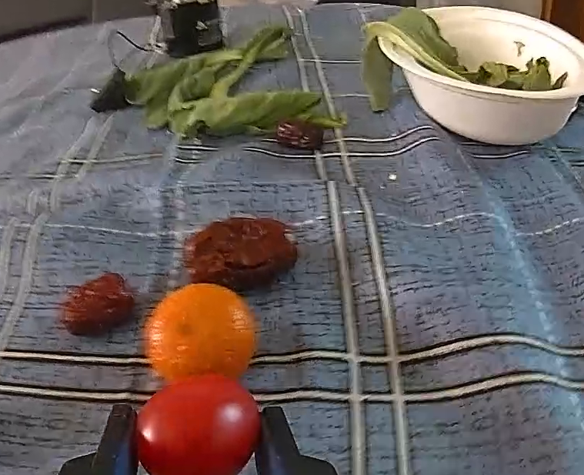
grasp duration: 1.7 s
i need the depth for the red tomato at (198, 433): Approximately 9.9 centimeters.
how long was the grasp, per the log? 1.7 s
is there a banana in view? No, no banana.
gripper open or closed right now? It's closed around a round red item that looks like a tomato.
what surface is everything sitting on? A blue plaid cloth with light and dark stripes.
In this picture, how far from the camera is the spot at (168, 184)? Approximately 23.5 centimeters.
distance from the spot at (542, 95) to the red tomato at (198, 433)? Approximately 23.5 centimeters.
